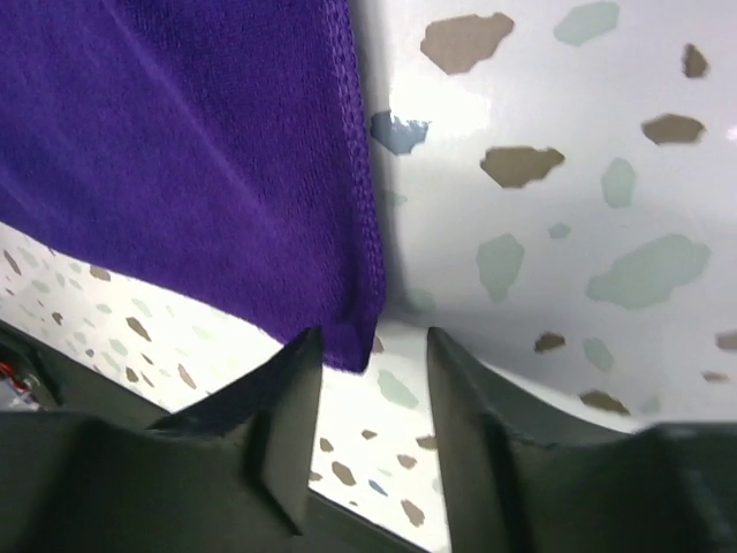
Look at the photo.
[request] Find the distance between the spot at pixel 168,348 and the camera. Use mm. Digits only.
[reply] 261
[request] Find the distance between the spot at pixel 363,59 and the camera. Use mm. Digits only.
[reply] 114
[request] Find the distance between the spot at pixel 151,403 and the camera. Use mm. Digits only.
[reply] 328
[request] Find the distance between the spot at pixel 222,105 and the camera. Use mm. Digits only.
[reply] 128
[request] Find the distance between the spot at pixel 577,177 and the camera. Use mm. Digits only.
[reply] 104
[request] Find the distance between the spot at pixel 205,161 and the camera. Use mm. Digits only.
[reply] 150
